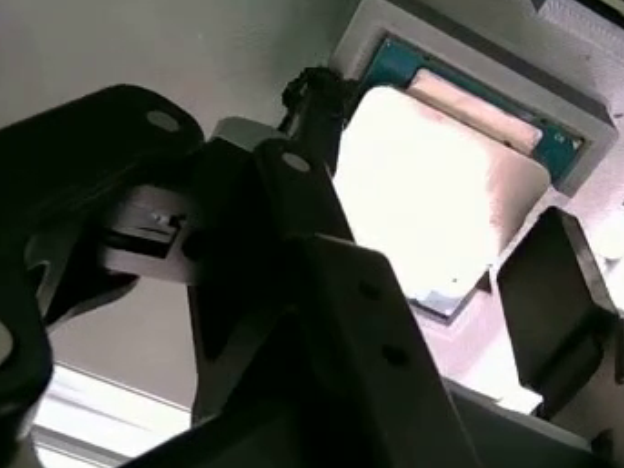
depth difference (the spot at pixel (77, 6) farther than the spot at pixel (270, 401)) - 72 mm.
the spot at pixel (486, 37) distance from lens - 143 mm.
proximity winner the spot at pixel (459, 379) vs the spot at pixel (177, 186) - The spot at pixel (177, 186).
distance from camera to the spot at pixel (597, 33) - 118 mm.
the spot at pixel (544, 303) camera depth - 137 mm.
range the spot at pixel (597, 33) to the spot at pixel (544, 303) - 51 mm.
